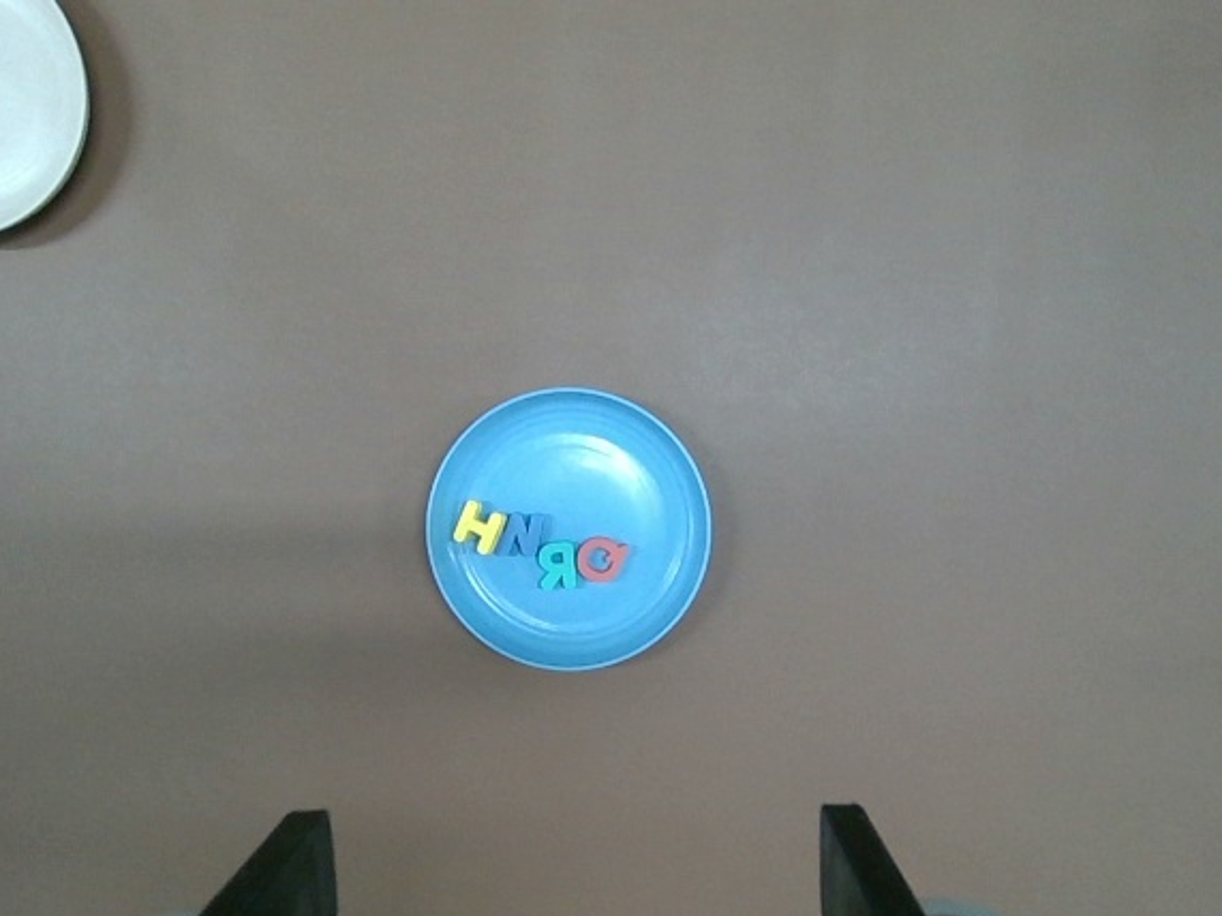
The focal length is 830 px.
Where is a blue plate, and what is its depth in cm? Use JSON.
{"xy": [570, 504], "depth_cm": 59.3}
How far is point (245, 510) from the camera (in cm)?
60.0
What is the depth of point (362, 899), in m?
0.631
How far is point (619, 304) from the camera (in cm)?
58.4
